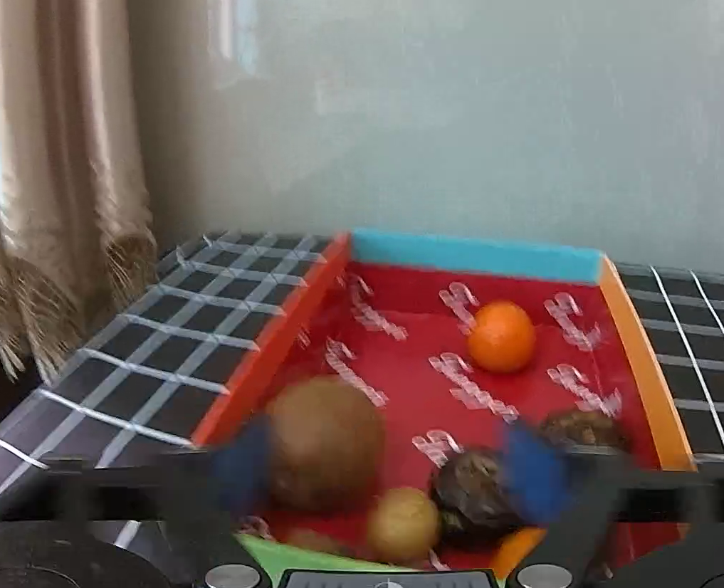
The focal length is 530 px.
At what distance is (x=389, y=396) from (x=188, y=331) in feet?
0.49

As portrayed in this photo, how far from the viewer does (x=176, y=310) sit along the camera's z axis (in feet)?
1.23

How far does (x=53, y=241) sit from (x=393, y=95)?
0.36 metres

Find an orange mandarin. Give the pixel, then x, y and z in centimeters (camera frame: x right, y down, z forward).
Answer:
(502,336), at (7.7, 2.3, 28.6)

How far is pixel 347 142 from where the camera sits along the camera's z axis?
50.4 cm

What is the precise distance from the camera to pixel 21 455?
232mm

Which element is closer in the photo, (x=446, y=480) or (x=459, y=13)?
(x=446, y=480)

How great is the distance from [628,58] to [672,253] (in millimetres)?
193

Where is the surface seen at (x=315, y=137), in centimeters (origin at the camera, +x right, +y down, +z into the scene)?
(-4.7, -15.4, 51.1)

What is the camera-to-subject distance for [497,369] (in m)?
0.29

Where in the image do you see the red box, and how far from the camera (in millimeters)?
[641, 349], 223 millimeters

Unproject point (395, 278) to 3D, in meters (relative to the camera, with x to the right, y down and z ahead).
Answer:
(0.022, -0.010, 0.352)

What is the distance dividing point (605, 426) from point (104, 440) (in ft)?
0.81

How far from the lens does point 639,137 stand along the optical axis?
42.4cm

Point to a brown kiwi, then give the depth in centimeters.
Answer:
(326, 446), 19.3 centimeters

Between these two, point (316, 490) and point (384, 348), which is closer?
point (316, 490)

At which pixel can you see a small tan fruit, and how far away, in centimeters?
(404, 525), 17.7 centimeters

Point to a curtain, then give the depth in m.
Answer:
[34, 90], 0.412 m

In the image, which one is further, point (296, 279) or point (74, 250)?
point (74, 250)

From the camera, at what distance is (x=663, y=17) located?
371 millimetres

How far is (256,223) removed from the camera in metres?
0.57

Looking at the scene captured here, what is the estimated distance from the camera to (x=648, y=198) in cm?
44.5
